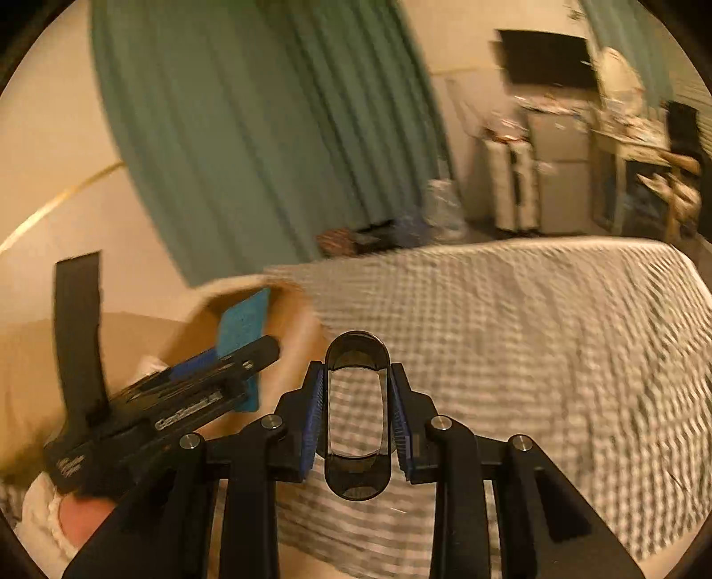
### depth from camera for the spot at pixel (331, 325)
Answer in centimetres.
51.4 centimetres

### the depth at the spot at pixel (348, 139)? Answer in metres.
1.893 metres

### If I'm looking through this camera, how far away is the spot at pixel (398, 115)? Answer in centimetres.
167.3 centimetres

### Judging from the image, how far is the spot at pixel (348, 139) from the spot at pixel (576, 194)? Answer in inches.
67.2 inches

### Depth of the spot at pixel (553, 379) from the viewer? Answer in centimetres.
27.8 centimetres

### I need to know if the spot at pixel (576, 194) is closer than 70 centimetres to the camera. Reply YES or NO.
NO

